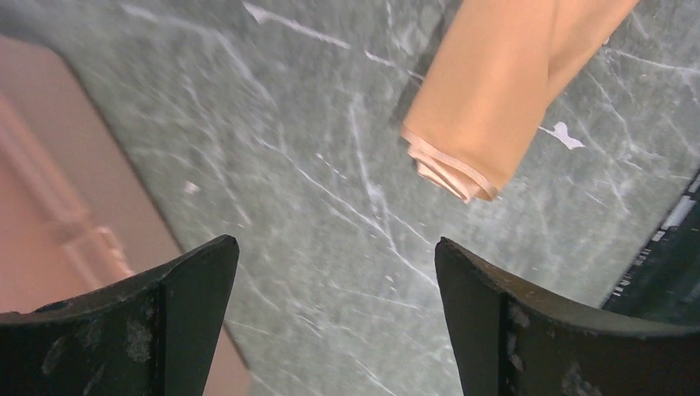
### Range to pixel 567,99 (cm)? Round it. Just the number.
31

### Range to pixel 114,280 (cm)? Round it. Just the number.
26

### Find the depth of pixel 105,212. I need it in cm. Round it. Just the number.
28

